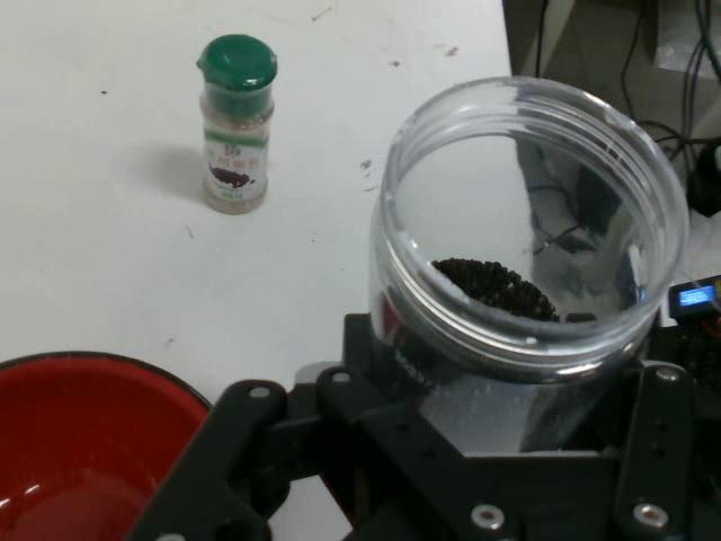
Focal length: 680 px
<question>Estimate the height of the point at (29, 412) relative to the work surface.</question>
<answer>Relative to the work surface, the height of the point at (29, 412) is 42 millimetres.</answer>
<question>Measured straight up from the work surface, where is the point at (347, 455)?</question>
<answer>The point at (347, 455) is 210 millimetres above the work surface.</answer>
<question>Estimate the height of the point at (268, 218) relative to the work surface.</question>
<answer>Measured up from the work surface, the point at (268, 218) is at 0 millimetres.</answer>
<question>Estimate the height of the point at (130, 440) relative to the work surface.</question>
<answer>Relative to the work surface, the height of the point at (130, 440) is 30 millimetres.</answer>
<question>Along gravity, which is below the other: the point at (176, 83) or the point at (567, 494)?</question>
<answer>The one that's lower is the point at (176, 83).</answer>
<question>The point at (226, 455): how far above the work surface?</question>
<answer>Relative to the work surface, the height of the point at (226, 455) is 218 millimetres.</answer>
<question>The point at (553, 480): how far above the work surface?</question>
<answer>Relative to the work surface, the height of the point at (553, 480) is 229 millimetres.</answer>
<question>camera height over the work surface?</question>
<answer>The lens's height over the work surface is 337 millimetres.</answer>
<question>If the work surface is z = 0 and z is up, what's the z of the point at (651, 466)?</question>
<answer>Relative to the work surface, the height of the point at (651, 466) is 236 millimetres.</answer>
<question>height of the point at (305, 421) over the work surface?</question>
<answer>The point at (305, 421) is 204 millimetres above the work surface.</answer>
